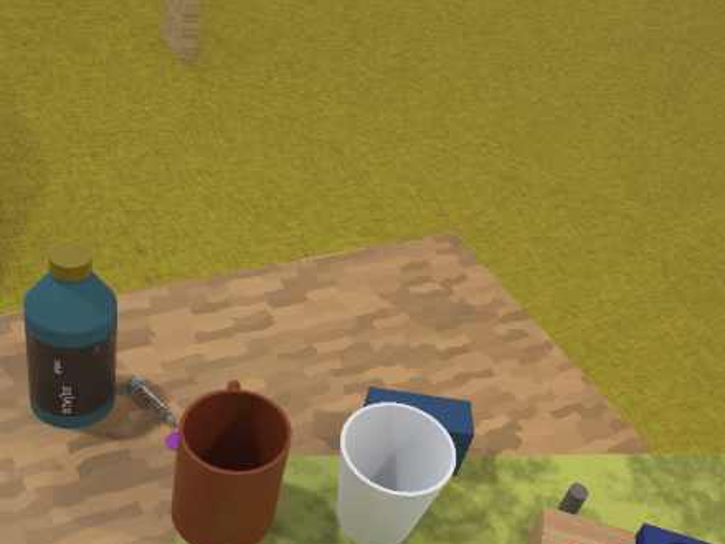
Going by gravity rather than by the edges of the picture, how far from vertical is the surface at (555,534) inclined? about 90 degrees
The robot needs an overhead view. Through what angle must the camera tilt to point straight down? about 52 degrees
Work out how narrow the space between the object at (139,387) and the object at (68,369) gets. about 0.9cm
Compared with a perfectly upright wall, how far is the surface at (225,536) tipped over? about 0 degrees
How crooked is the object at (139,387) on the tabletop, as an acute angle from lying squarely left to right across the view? about 45 degrees
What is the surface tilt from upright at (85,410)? about 0 degrees
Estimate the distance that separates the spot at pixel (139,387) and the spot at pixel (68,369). about 8.5cm
